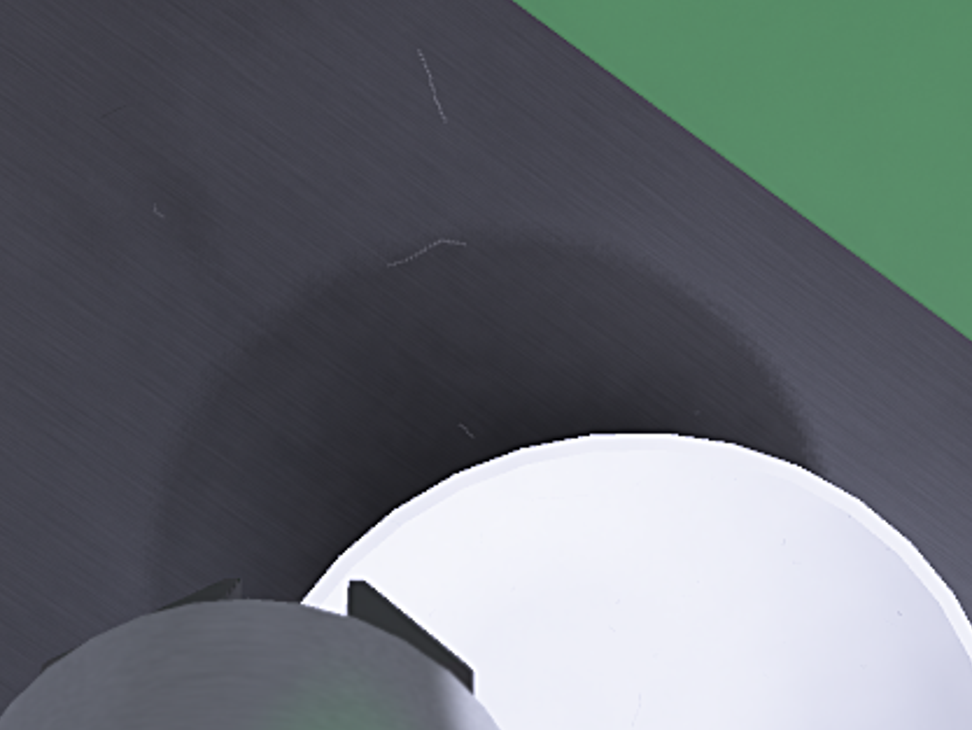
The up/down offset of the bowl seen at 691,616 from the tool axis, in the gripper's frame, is 3 centimeters down.
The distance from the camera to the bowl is 22 centimeters.
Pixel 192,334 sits 21 centimeters from the camera.
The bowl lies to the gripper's right.
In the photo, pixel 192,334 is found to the left of the gripper.
